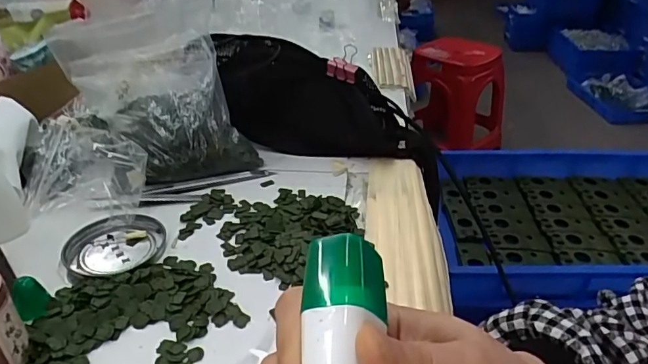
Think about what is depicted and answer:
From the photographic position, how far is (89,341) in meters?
0.333

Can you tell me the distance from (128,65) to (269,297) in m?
0.307

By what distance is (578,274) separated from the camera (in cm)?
68.4

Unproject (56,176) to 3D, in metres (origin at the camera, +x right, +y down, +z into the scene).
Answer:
(-0.257, -0.005, 0.477)

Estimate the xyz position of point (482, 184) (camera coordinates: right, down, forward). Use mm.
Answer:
(322, 5, 980)

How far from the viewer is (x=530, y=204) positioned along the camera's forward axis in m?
0.925

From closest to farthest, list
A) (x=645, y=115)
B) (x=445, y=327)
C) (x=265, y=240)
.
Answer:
(x=445, y=327), (x=265, y=240), (x=645, y=115)

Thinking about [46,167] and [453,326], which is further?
[46,167]

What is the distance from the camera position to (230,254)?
0.415 metres

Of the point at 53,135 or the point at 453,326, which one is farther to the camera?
the point at 53,135

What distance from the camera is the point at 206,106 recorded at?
50.5cm

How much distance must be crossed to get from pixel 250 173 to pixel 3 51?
311 mm

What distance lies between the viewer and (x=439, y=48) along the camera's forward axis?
201.0cm

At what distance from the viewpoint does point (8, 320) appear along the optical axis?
300mm

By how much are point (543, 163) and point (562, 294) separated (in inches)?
14.67

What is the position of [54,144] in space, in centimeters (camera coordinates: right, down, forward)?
(-25.9, -3.6, 48.0)

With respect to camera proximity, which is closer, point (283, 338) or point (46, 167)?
point (283, 338)

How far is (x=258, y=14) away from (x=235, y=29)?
0.040 metres

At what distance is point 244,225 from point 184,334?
12.6 cm

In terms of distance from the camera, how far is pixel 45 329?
0.331m

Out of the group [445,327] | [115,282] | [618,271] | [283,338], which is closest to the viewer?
[283,338]

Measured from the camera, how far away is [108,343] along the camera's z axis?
0.334 meters

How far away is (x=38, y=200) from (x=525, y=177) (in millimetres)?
862
